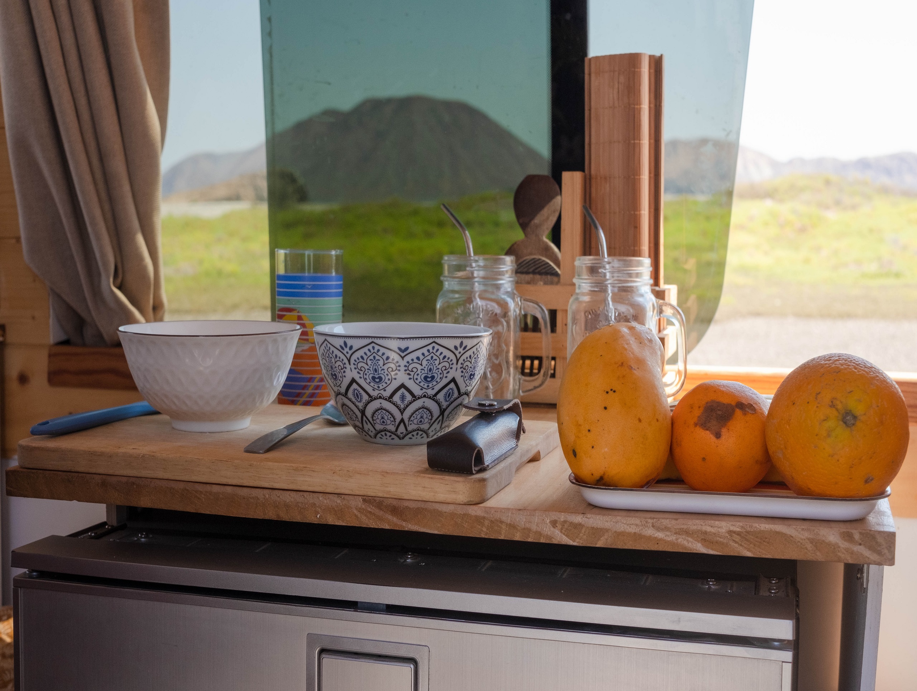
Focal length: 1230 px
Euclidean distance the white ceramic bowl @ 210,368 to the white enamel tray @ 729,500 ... 38.7 cm
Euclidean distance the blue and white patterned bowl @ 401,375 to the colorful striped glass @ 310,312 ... 28.2 cm
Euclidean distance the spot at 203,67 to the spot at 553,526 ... 88.2 cm
